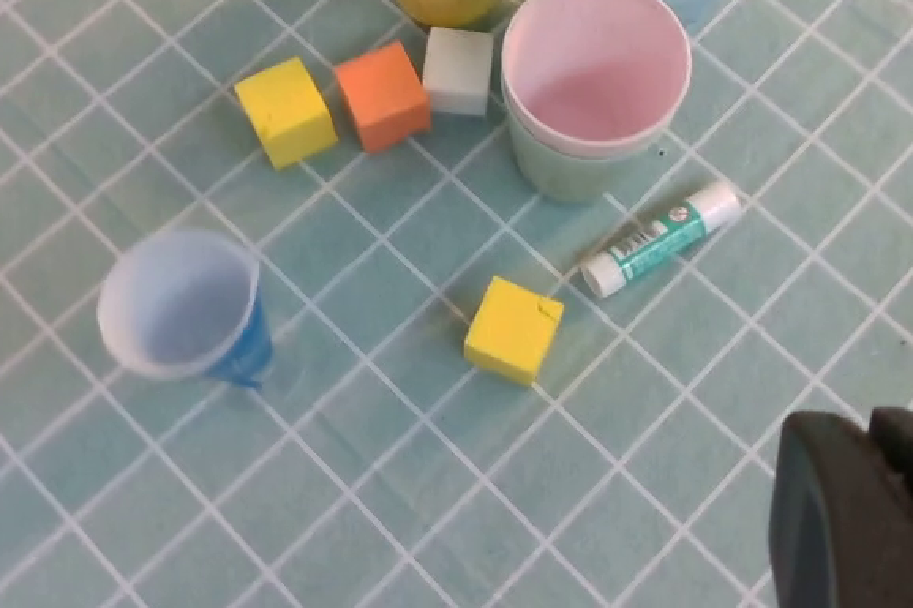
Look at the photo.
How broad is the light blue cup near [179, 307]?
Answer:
approx. 6 cm
